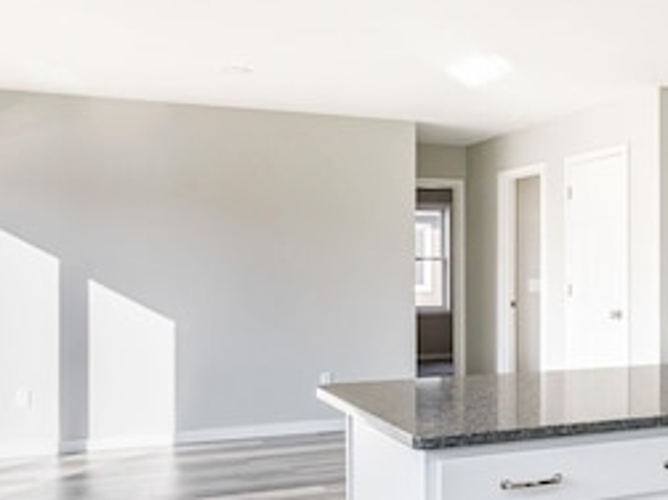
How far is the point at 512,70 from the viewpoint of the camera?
16.4 ft

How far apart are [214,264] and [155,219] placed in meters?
0.49

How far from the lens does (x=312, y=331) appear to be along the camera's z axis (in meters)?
6.68

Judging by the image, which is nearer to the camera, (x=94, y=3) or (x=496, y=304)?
(x=94, y=3)

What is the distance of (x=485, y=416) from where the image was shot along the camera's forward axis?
78.4 inches

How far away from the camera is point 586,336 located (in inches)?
240

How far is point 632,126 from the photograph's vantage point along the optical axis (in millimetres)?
5551

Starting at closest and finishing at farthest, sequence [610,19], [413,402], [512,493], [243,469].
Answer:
[512,493] < [413,402] < [610,19] < [243,469]

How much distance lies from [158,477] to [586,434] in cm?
391

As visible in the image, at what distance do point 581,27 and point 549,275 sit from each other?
292 centimetres

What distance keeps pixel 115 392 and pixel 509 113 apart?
337cm

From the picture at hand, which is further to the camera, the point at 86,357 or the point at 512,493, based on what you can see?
the point at 86,357

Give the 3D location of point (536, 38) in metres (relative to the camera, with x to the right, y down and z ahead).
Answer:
(1.00, -1.05, 4.26)

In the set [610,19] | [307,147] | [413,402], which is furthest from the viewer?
[307,147]

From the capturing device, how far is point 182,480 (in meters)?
5.28

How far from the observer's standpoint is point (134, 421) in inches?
250

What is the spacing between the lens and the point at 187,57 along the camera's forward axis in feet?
16.7

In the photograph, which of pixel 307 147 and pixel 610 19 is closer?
pixel 610 19

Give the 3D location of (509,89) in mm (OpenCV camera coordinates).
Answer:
(1132, -1036, 5548)

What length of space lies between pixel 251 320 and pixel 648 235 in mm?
2902

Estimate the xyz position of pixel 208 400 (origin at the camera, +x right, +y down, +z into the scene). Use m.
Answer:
(-0.83, 1.07, 6.47)

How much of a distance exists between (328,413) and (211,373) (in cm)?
90

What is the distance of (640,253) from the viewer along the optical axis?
5.43 metres
